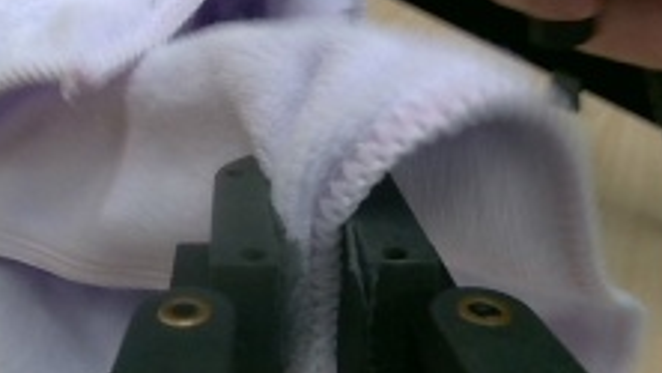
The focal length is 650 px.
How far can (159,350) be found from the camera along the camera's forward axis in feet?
0.204

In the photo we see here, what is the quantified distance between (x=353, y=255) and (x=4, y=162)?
4.96 inches

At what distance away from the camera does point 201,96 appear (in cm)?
12.8

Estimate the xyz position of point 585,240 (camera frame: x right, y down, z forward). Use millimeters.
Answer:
(47, 10, 130)

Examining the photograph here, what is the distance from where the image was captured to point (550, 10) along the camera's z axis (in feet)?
0.869

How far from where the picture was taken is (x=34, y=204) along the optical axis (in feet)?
0.541

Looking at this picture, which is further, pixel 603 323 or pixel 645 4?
pixel 645 4

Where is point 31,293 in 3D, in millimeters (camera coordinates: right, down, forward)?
(-89, 32, 183)

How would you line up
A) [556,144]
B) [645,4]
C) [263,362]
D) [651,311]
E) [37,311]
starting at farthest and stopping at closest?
[651,311] > [645,4] > [37,311] > [556,144] > [263,362]

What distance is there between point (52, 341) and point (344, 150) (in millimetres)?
128

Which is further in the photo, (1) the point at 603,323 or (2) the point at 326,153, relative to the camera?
(1) the point at 603,323

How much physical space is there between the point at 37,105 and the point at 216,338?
121mm

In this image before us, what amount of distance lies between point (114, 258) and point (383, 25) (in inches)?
13.48

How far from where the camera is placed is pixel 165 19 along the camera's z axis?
0.521ft

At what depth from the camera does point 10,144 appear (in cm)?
16.6

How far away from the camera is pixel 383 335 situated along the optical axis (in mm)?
78

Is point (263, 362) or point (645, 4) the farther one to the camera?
point (645, 4)

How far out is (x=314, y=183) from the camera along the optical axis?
0.092 metres

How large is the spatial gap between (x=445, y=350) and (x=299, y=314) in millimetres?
26

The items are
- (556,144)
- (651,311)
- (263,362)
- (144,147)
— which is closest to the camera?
(263,362)

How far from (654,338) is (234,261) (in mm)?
286

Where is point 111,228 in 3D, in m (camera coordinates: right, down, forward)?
(-0.052, 0.010, 0.150)

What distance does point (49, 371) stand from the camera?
0.565 feet
